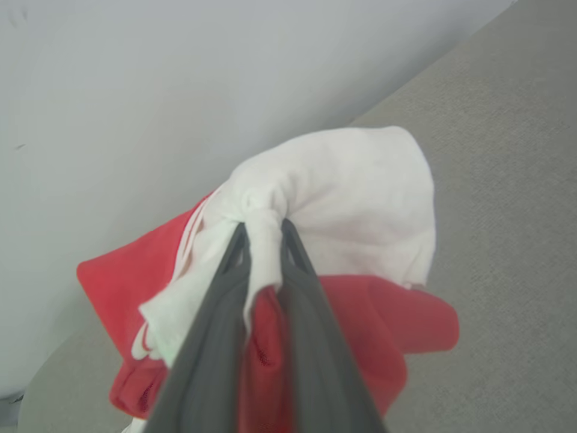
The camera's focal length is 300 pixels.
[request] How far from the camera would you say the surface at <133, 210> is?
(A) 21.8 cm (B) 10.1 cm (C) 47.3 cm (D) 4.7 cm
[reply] C
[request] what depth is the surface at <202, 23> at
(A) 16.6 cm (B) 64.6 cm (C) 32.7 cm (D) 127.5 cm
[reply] C
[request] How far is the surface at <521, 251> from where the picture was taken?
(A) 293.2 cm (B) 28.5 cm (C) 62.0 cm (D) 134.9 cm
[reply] B
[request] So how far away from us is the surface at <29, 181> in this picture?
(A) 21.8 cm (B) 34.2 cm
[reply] B
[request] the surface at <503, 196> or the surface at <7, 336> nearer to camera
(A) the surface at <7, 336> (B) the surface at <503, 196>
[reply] B
